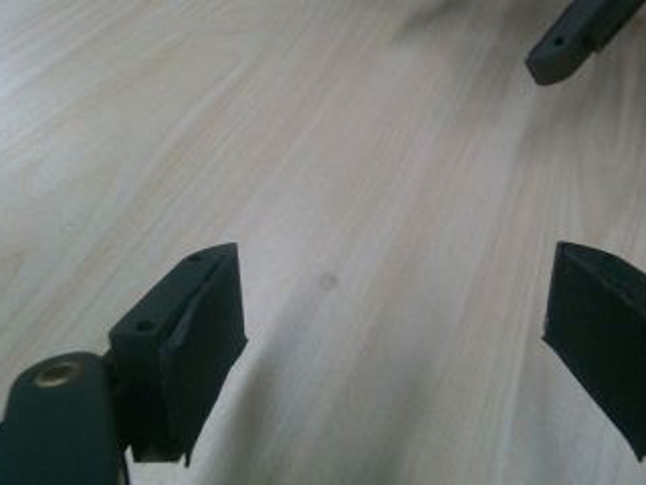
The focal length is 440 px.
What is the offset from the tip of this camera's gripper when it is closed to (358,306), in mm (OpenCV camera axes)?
(-6, 13, 27)

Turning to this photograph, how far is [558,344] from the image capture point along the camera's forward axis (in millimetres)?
89

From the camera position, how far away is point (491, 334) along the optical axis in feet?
0.45

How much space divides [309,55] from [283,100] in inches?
1.26

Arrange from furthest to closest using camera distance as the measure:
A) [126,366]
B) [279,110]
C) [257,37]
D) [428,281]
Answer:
[257,37]
[279,110]
[428,281]
[126,366]

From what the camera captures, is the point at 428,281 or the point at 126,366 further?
the point at 428,281

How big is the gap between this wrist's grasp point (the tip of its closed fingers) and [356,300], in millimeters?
30

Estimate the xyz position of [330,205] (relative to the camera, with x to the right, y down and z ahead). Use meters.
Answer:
(0.003, -0.013, 0.158)

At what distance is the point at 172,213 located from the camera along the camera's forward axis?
0.498ft

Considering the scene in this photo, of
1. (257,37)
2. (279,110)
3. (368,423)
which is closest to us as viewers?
(368,423)

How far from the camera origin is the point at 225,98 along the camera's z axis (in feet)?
0.60

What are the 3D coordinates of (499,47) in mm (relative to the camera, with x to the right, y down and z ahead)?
(90, -99, 216)

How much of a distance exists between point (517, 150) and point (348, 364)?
11.7 cm

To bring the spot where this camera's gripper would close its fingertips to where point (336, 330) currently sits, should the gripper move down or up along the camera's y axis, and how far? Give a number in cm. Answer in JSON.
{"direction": "down", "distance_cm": 1.9}

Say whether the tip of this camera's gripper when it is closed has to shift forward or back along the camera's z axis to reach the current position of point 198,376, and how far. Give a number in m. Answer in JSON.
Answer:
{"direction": "back", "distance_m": 0.036}

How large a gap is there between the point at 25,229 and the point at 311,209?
0.09 meters

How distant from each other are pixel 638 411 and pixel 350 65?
174 mm

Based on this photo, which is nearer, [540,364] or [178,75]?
[540,364]

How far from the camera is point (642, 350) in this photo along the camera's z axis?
0.214 ft

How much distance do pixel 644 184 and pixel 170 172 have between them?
0.626ft

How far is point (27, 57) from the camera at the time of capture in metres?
0.18

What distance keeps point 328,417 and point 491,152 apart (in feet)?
0.41

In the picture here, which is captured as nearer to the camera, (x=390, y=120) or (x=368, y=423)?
(x=368, y=423)

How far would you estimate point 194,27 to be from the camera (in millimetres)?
203

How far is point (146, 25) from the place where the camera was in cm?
20.1

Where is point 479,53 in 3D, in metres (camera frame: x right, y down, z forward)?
(0.078, -0.094, 0.212)

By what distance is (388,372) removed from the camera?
0.424ft
